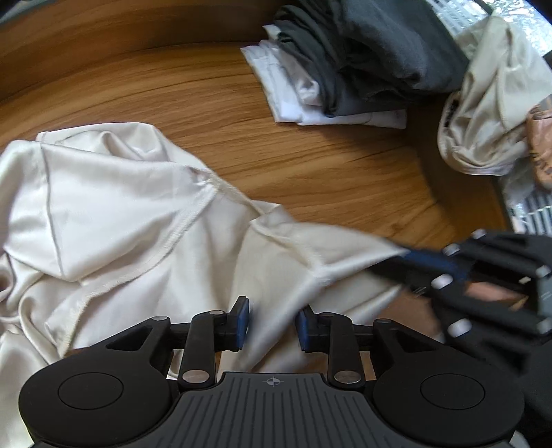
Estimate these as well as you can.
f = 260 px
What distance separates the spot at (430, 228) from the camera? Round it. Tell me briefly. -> The depth of the spot at (430, 228) is 41 centimeters.
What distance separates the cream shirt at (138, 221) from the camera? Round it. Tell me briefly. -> The depth of the cream shirt at (138, 221) is 20 centimeters.
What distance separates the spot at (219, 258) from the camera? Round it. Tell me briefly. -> The depth of the spot at (219, 258) is 23 centimeters.
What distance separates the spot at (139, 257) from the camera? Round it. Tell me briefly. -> The depth of the spot at (139, 257) is 20 centimeters.
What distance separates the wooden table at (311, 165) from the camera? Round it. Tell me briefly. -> The depth of the wooden table at (311, 165) is 33 centimeters.
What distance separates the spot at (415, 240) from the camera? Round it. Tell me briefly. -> The depth of the spot at (415, 240) is 38 centimeters.
